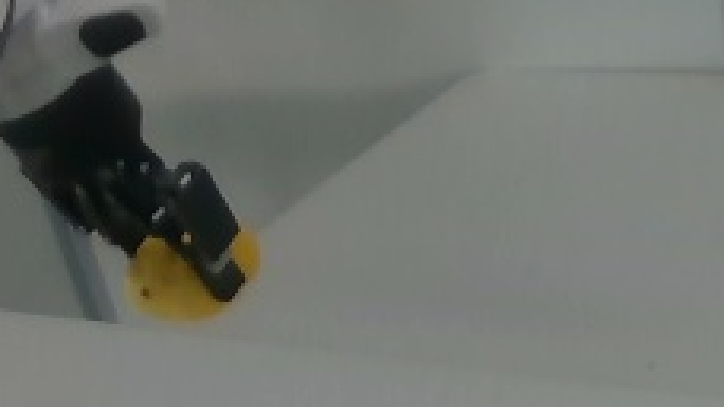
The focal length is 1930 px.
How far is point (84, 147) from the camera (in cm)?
106.2
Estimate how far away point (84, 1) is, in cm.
101.3
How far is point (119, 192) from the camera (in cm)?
110.3
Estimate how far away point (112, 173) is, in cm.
109.4
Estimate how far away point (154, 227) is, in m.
1.115
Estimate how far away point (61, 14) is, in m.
1.008
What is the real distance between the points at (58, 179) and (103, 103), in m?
0.052
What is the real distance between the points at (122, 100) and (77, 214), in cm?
11.9
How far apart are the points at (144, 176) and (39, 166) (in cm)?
5.7
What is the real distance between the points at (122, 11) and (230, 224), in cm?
14.9
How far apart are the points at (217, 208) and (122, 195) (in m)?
0.055
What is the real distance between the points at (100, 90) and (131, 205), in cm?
7.5
